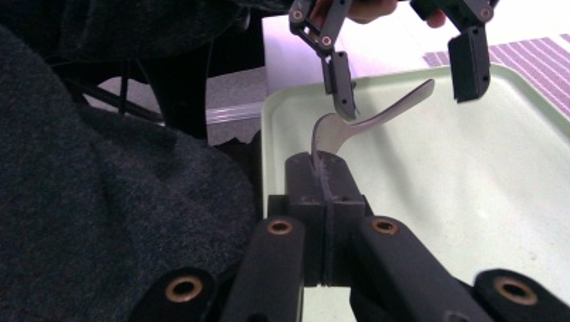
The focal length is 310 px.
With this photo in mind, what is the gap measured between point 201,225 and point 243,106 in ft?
5.328

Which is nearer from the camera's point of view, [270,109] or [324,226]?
[324,226]

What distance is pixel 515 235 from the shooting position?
0.212 meters

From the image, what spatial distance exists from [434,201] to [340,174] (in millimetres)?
177

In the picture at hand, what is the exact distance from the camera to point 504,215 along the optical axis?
22.3cm

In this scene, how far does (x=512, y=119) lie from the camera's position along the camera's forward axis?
284 mm

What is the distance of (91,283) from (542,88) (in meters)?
0.434

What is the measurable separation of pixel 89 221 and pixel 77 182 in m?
0.030

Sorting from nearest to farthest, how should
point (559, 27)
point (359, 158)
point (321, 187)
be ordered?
point (321, 187) → point (359, 158) → point (559, 27)

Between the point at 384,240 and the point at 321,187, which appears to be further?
the point at 321,187

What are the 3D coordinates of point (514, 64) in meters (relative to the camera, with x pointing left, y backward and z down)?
(-0.257, -0.341, -0.109)

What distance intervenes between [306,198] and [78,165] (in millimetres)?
222

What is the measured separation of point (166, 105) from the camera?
1.562ft

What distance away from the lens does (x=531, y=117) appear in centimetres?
28.2

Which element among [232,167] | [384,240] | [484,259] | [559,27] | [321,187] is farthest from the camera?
[559,27]

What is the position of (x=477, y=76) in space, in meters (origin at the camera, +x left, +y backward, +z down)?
(-0.109, -0.172, -0.048)

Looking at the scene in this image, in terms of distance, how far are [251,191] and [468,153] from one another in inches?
8.01

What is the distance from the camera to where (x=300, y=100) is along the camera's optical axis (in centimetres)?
34.3

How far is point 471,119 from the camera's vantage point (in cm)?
29.1

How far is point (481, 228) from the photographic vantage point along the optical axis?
0.717 ft

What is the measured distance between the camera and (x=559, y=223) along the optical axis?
213 millimetres

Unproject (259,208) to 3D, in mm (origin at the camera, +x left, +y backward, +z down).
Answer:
(24, -297, 46)
